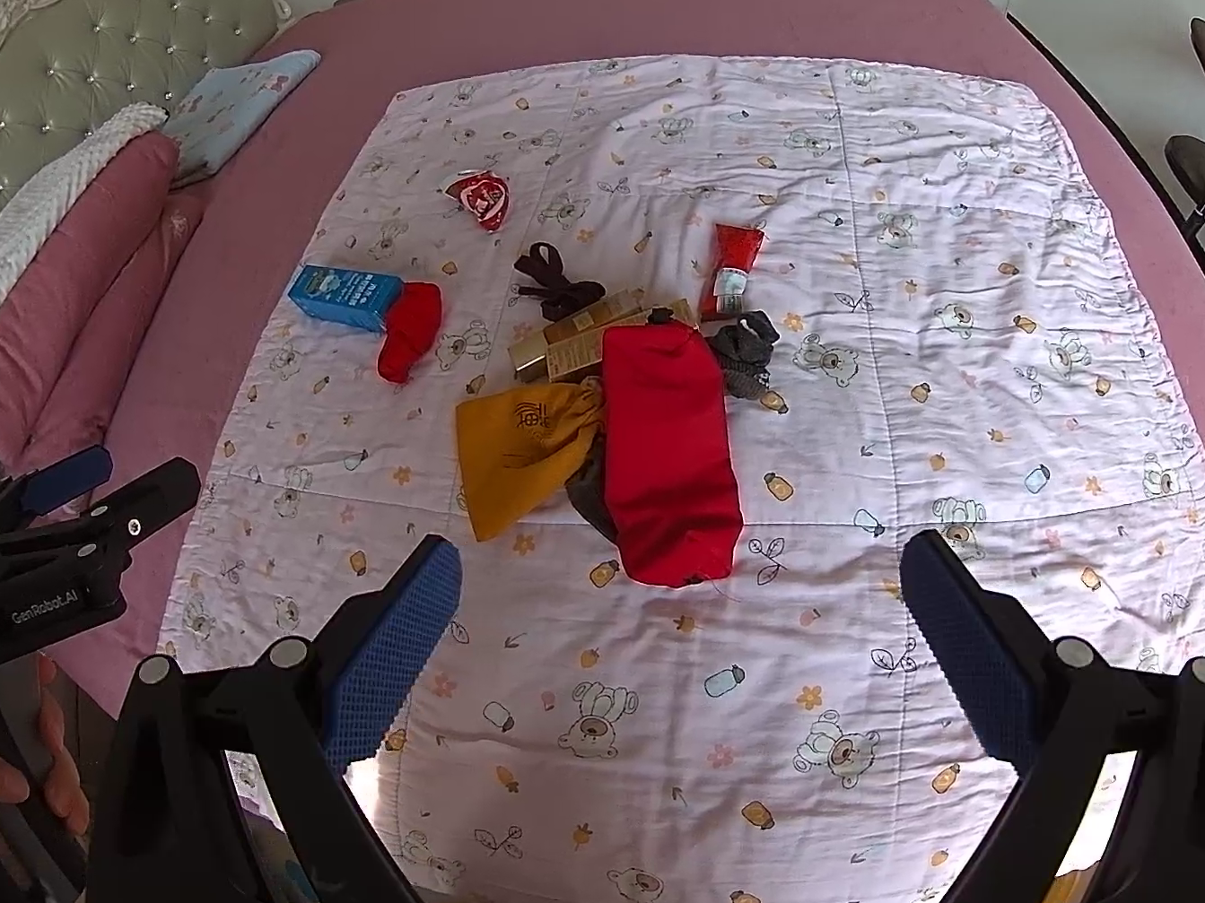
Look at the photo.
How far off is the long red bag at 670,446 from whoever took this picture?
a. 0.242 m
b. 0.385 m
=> b
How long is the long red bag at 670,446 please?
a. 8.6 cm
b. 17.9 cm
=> b
